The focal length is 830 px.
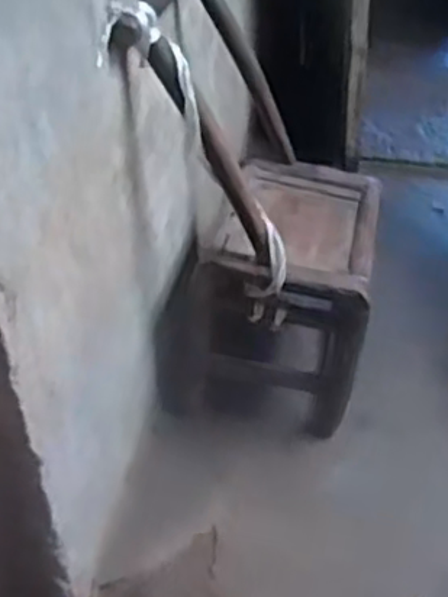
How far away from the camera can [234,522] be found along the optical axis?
1.207 meters

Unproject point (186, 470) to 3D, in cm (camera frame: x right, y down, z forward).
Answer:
(-5.5, 25.9, 125.8)

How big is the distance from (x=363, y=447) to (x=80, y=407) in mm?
524

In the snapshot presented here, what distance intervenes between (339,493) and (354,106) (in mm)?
1014

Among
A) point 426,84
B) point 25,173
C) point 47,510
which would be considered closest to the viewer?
point 25,173

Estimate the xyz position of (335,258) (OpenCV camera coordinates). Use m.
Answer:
(0.173, -0.062, 1.263)

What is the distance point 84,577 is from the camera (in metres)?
1.081

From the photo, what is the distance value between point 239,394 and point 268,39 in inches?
65.95

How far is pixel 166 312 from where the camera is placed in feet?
4.275

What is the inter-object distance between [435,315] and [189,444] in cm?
56.1

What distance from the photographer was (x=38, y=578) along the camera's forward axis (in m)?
0.960

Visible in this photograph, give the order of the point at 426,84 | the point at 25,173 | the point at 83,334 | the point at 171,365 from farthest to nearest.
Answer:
the point at 426,84
the point at 171,365
the point at 83,334
the point at 25,173

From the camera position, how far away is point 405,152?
2174 mm

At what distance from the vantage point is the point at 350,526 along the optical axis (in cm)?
122.0

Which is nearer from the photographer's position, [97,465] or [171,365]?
[97,465]

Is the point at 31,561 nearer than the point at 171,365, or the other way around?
the point at 31,561

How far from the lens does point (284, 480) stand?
128.2cm

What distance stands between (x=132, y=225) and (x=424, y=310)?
66.9 cm

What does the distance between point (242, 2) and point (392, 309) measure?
32.07 inches

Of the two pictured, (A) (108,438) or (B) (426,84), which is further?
(B) (426,84)

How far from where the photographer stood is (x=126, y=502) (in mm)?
1185

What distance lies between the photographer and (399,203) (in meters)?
2.002

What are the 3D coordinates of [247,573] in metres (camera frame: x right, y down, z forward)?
(0.033, 0.382, 1.148)
